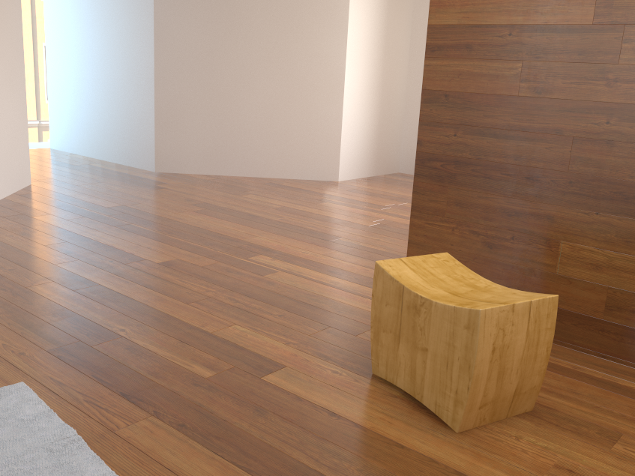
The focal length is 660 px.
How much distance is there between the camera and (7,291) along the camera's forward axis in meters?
3.12

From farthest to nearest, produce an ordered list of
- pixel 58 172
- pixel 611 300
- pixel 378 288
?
pixel 58 172 → pixel 611 300 → pixel 378 288

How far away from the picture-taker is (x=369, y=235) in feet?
15.0

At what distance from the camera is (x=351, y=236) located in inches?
178

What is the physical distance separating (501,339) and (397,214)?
3.32 m

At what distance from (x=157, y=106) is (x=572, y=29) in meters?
4.68

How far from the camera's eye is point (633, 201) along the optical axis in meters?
2.57

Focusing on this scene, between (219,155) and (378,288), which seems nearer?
(378,288)

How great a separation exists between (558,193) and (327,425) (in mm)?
1400

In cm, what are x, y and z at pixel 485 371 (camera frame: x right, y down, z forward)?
(52, 41, 204)

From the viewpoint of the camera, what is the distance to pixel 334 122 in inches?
259

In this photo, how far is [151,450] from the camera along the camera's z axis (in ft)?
6.30

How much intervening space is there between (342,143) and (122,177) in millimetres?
2162

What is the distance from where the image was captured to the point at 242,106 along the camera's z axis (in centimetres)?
652

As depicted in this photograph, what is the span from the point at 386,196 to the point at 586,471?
14.0ft

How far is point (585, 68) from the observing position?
261cm

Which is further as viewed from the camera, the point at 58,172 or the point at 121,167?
the point at 121,167

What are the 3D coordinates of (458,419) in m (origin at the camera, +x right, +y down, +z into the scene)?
(0.44, 0.57, 2.09)

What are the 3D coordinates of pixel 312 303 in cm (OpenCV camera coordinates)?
(-3, 31, 320)

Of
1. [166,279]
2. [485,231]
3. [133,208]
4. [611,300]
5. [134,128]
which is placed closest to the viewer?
[611,300]

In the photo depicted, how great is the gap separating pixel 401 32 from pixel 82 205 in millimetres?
3855

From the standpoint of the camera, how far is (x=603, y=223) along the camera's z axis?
266 cm

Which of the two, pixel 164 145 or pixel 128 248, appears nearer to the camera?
pixel 128 248
